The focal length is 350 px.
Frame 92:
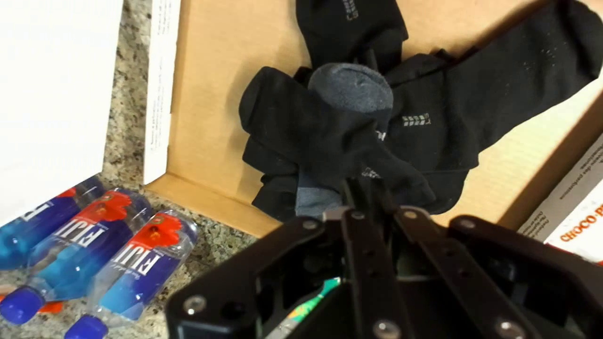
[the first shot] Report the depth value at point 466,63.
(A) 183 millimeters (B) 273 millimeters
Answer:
(B)
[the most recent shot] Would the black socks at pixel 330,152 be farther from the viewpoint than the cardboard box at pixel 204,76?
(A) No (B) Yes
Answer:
(A)
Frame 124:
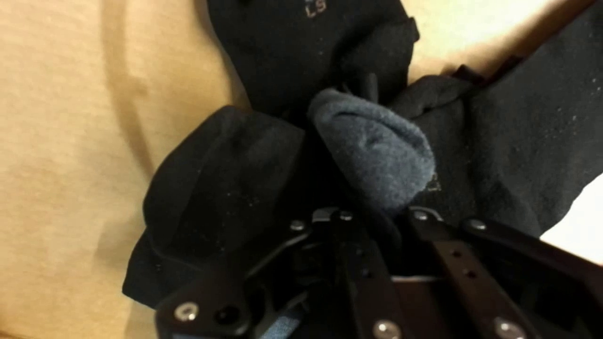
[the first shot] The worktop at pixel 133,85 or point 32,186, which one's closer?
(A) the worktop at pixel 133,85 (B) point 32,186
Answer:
(B)
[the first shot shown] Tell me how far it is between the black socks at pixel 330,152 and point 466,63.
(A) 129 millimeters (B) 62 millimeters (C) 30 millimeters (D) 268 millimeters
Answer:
(A)
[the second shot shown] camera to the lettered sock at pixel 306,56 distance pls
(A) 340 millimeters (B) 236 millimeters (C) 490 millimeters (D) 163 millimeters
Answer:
(D)
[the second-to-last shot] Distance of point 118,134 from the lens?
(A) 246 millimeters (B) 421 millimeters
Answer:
(B)
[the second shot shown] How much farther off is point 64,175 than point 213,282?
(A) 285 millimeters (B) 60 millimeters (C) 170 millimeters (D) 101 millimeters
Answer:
(D)
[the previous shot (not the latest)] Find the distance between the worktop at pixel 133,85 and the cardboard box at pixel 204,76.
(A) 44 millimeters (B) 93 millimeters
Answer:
(B)
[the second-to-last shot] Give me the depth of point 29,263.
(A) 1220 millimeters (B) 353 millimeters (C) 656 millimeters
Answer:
(B)
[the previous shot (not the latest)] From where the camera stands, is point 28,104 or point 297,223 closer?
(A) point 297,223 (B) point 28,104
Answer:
(A)
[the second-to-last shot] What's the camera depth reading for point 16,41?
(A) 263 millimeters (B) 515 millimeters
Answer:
(A)
